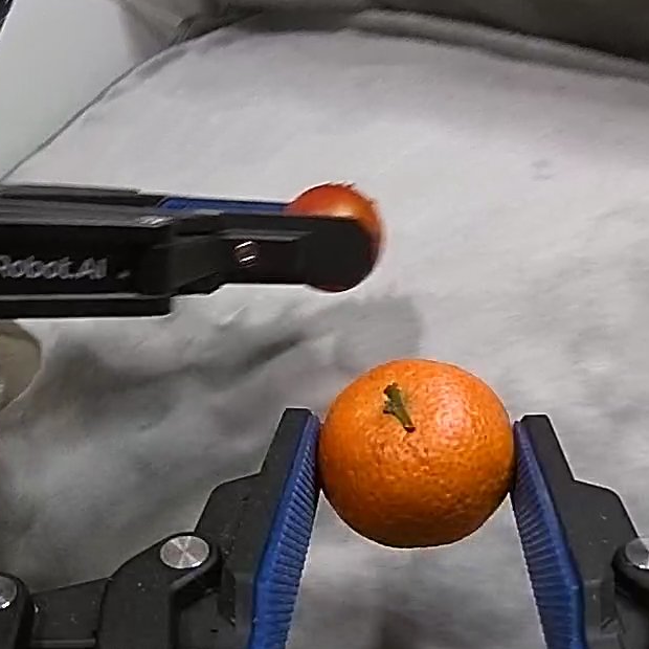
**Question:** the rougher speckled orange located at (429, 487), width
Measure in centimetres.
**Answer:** 3.4

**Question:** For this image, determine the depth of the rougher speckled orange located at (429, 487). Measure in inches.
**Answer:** 4.0

